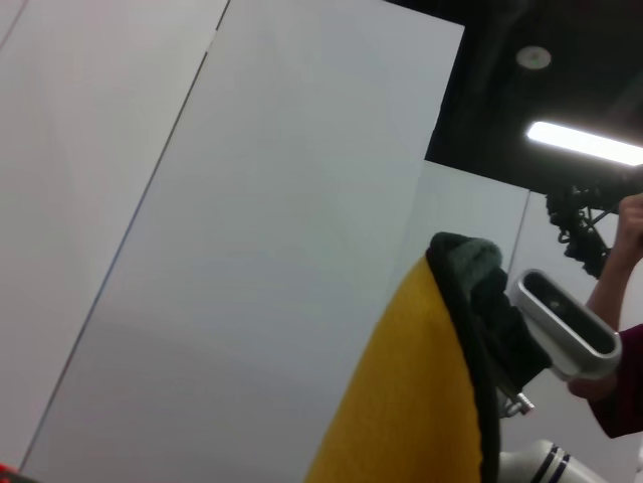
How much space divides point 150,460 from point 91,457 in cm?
7.5

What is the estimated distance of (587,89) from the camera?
3.958 metres

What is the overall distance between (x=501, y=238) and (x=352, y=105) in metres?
0.731

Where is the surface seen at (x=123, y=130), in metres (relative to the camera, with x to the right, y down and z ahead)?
(-0.250, -0.150, 0.805)

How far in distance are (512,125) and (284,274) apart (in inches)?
147.61

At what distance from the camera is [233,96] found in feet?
3.147

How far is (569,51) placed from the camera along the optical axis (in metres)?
3.768

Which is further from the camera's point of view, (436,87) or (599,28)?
(599,28)

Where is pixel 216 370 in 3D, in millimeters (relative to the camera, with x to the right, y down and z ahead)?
(-135, 173, 843)

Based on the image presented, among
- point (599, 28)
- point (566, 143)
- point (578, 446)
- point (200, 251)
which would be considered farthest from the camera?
point (566, 143)

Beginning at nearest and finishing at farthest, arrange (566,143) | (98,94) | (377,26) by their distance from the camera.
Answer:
1. (98,94)
2. (377,26)
3. (566,143)

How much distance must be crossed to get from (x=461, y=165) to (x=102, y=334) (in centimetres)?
358.4

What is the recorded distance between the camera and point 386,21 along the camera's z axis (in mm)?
1029

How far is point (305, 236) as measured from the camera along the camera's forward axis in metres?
0.903

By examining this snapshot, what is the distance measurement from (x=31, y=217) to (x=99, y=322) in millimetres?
225

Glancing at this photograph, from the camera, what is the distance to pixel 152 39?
81.8cm

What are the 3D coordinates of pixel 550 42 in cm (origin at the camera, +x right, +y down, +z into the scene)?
(143.5, -123.1, 376.8)

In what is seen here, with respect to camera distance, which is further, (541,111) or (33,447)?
(541,111)

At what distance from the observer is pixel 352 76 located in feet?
3.240

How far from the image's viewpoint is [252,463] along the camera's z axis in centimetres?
81.1

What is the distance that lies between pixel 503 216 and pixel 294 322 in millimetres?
886

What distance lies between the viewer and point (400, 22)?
3.381ft

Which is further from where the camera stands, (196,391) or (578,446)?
(578,446)
